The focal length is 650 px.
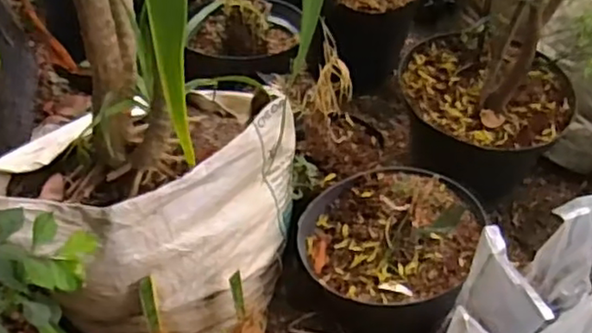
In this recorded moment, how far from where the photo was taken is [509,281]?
0.675m

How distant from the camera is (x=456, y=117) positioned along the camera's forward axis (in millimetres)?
984

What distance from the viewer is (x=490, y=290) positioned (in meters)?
0.710

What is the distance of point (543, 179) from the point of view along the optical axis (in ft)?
3.775

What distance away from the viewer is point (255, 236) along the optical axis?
2.754 ft

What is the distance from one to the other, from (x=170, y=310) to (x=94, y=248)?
13.4 cm

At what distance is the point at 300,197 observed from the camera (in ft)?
2.996

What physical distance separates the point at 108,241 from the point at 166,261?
7.6 centimetres

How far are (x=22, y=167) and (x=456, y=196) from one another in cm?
56.0

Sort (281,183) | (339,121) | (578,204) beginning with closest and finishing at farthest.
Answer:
(578,204), (281,183), (339,121)

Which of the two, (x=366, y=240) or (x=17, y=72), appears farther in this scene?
(x=17, y=72)

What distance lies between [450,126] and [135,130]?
18.29 inches

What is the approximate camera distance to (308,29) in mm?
349

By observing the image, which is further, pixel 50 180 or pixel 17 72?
pixel 17 72

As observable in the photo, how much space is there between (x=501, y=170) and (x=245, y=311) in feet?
1.773

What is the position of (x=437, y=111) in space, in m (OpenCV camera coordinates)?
(0.219, -0.085, 0.995)

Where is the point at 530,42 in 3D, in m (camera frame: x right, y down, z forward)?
(0.333, -0.176, 0.910)

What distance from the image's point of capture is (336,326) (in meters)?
0.920

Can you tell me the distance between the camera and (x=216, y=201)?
78.8 cm

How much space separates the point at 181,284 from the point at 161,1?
0.547 m

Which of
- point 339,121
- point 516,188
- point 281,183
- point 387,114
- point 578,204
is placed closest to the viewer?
point 578,204

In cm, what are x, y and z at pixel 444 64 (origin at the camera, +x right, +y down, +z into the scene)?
(24.7, -17.1, 107.3)

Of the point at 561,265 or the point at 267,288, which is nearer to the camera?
the point at 561,265
